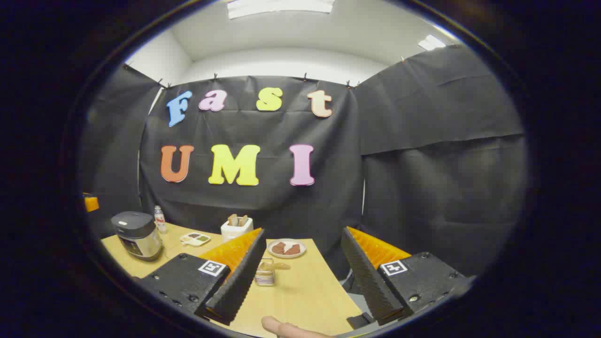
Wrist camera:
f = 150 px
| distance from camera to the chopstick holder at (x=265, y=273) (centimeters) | 37.8 |
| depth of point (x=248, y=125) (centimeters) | 100.8 |
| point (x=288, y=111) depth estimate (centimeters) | 108.6 |
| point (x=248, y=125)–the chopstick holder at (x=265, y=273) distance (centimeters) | 101.7 |
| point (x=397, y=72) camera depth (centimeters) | 61.2 |
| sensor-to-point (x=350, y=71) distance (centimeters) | 132.1 |
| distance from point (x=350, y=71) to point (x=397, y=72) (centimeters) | 92.8 |
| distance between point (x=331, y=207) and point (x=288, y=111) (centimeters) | 86.1 |
